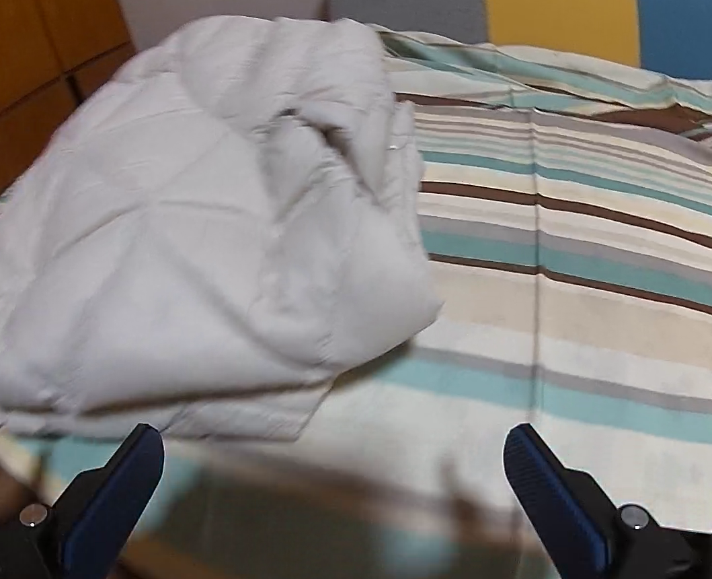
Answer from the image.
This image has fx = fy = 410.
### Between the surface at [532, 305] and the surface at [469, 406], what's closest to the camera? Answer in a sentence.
Between the surface at [532, 305] and the surface at [469, 406], the one more in the foreground is the surface at [469, 406].

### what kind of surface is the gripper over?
It's over what looks like a bed with a fabric cover on it.

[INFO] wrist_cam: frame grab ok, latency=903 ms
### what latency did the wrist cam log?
The wrist cam logged a latency of 903 ms.

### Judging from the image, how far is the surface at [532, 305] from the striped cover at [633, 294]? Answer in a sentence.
The distance from the surface at [532, 305] to the striped cover at [633, 294] is 7.4cm.

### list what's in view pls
A bulky white quilted item, a bed with a patterned cover, brown wooden furniture at the left, grey, yellow and blue panels at the back, and two gripper fingers.

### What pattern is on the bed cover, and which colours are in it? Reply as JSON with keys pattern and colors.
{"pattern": "stripes", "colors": ["teal", "brown", "grey", "beige", "white"]}

